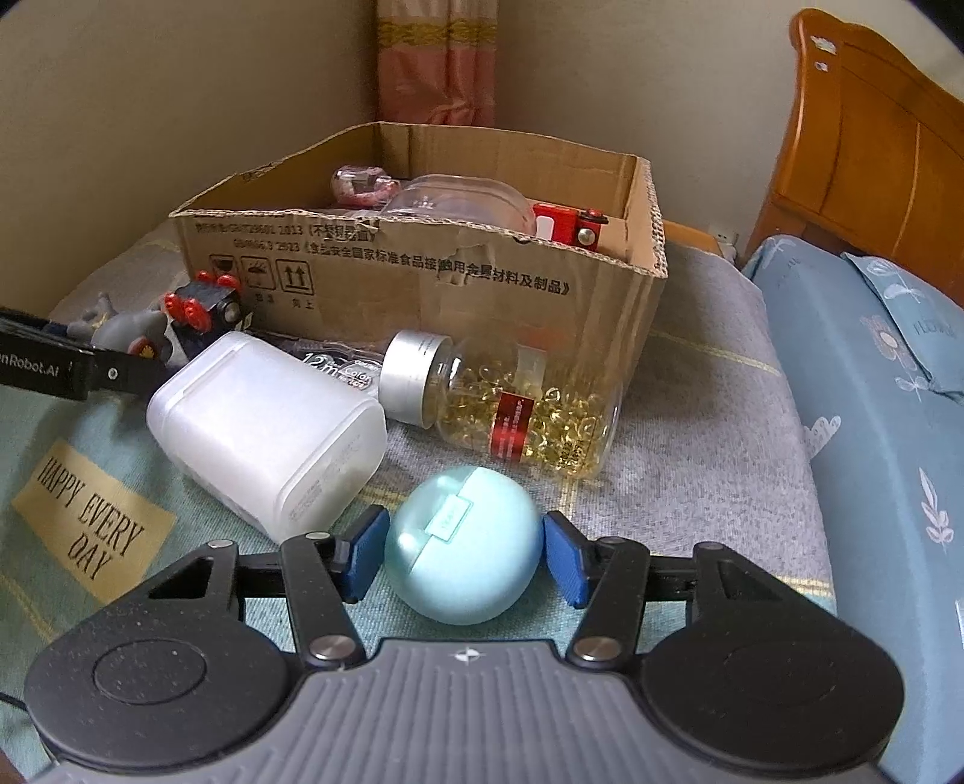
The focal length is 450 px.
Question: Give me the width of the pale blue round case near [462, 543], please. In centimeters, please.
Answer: 4.6

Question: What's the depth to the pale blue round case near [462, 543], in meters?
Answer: 0.127

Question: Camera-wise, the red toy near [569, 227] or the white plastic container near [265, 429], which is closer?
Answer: white plastic container

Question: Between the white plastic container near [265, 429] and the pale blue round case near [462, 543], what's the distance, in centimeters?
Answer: 7.8

